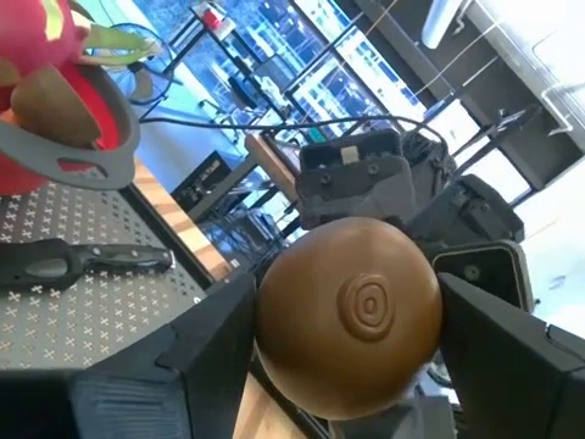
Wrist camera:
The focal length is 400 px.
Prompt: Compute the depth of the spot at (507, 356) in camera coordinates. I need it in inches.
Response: About 3 in.

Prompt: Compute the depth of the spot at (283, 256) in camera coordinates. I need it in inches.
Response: About 4 in.

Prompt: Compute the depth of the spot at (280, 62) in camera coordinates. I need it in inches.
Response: About 167 in.

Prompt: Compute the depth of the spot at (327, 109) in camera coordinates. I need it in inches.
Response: About 166 in.

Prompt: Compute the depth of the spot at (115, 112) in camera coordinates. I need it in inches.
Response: About 13 in.

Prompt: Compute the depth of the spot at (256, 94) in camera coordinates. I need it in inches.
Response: About 156 in.

